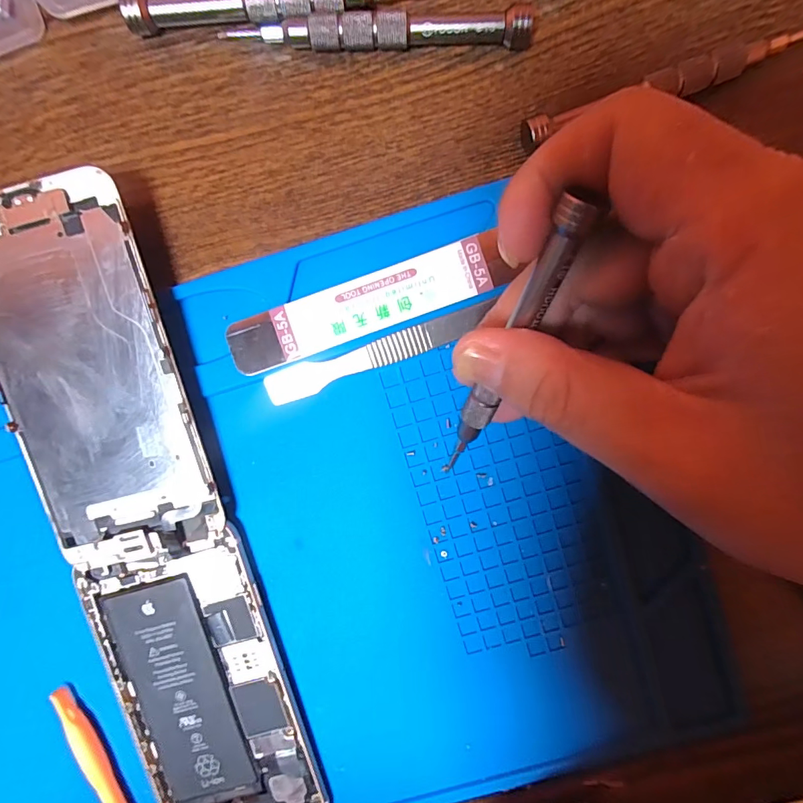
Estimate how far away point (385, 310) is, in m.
0.160
